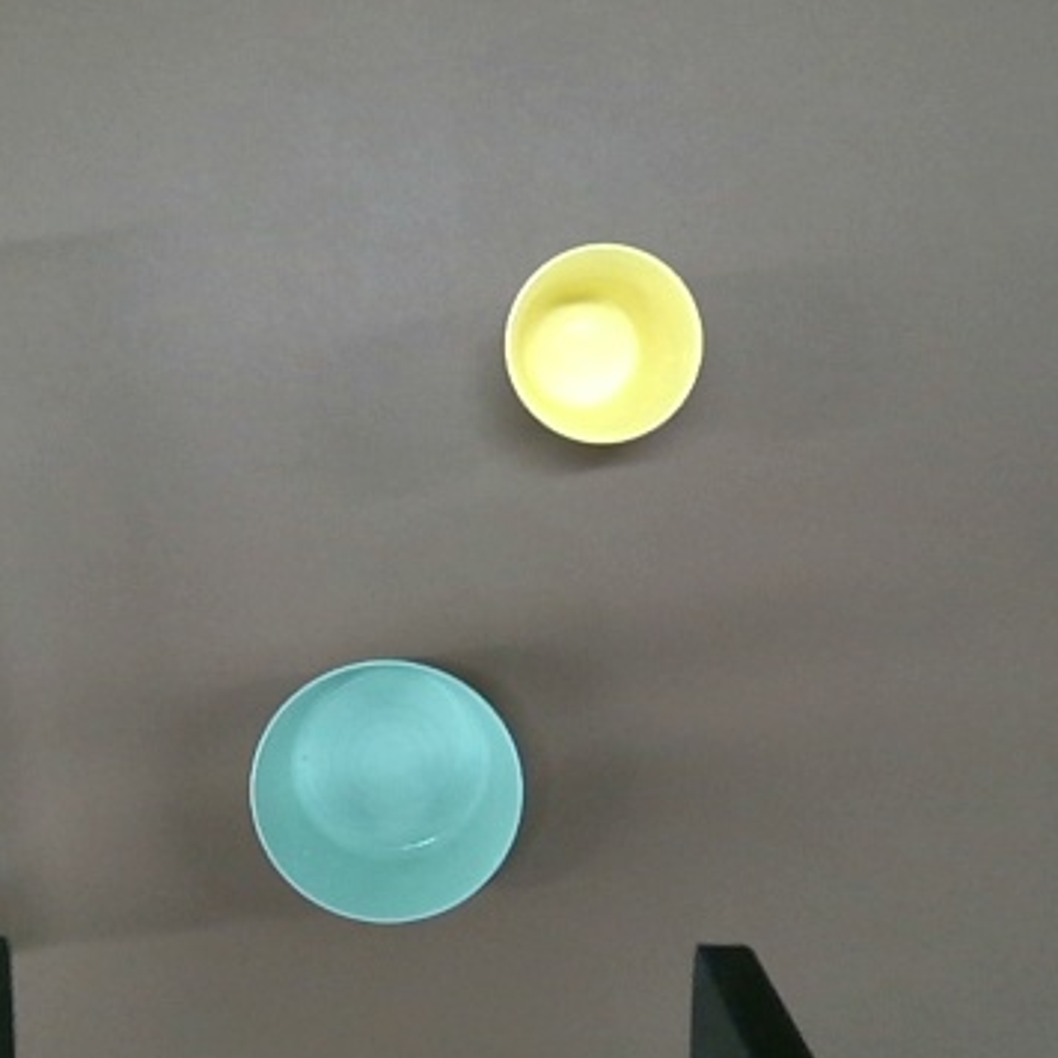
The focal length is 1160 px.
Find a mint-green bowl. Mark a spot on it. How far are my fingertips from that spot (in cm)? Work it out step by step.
Where the fingertips would meet: pixel (358, 962), depth ~ 16.4 cm
Mint-green bowl: pixel (384, 774), depth ~ 55.4 cm
Forward = object depth - fingertip depth = 55.4 - 16.4 = 39.0 cm
Right of the fingertips ~ -1.2 cm
Down from the fingertips ~ 5.7 cm
Distance = sqrt(forward**2 + right**2 + down**2) = sqrt(39.0**2 + (-1.2)**2 + 5.7**2) = 39.4 cm
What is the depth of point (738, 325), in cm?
52.7
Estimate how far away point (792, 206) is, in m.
0.520
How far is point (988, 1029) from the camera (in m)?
0.566
